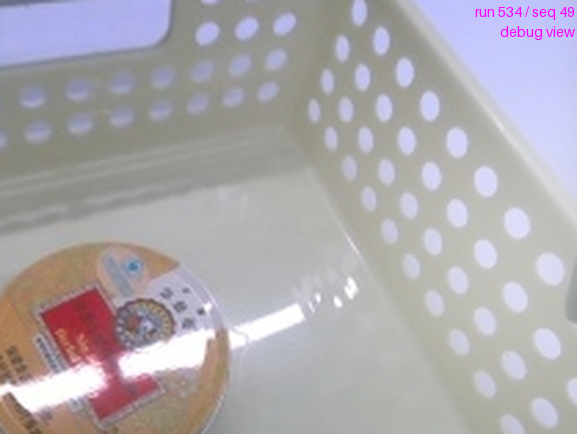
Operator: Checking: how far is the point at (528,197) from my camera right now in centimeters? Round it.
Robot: 17
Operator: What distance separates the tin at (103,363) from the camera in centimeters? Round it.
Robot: 16
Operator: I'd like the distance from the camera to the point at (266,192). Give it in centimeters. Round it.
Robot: 24
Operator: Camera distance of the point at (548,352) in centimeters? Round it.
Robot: 17
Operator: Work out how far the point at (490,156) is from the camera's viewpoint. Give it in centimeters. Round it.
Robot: 17
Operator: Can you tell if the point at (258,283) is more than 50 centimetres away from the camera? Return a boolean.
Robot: false
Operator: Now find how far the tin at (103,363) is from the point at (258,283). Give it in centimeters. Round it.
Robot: 7
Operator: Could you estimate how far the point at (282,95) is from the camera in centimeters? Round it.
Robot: 25
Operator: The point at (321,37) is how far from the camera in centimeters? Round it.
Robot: 23
